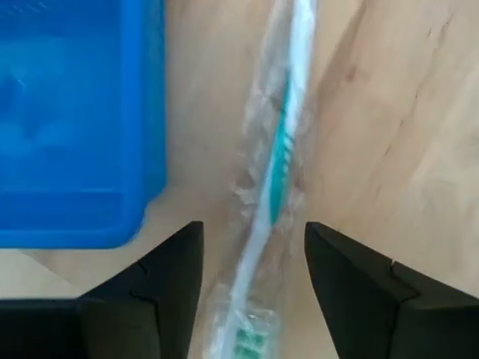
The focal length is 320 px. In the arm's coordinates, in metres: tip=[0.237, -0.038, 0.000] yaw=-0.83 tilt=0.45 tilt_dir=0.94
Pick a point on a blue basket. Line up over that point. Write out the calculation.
Blue basket: at (35, 74)
Going straight down, the gripper lands at: (257, 237)
Error right in the image ≈ -0.089 m
Error up in the image ≈ 0.066 m
Image right, in the arm's axes = (cos(yaw), sin(yaw)) = (cos(-0.83), sin(-0.83)) = (0.675, -0.738)
Image up, in the arm's axes = (-sin(yaw), cos(yaw)) = (0.738, 0.675)
Move = error right × image right + error up × image up = -0.089 × (0.675, -0.738) + 0.066 × (0.738, 0.675) = (-0.011, 0.110) m
Target = tip + move = (0.237, -0.038) + (-0.011, 0.110) = (0.226, 0.072) m
Distance to move = √((-0.011)² + 0.110²) = 0.111 m
Lined up already (within 0.02 m)? 0.111 ≥ 0.02, so no
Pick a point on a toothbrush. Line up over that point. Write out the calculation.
Toothbrush: at (302, 25)
Going straight down, the gripper lands at: (257, 237)
Error right in the image ≈ 0.018 m
Error up in the image ≈ 0.077 m
Image right, in the arm's axes = (cos(yaw), sin(yaw)) = (cos(-0.83), sin(-0.83)) = (0.675, -0.738)
Image up, in the arm's axes = (-sin(yaw), cos(yaw)) = (0.738, 0.675)
Move = error right × image right + error up × image up = 0.018 × (0.675, -0.738) + 0.077 × (0.738, 0.675) = (0.069, 0.039) m
Target = tip + move = (0.237, -0.038) + (0.069, 0.039) = (0.306, 0.001) m
Distance to move = √(0.069² + 0.039²) = 0.079 m
Lined up already (within 0.02 m)? 0.079 ≥ 0.02, so no
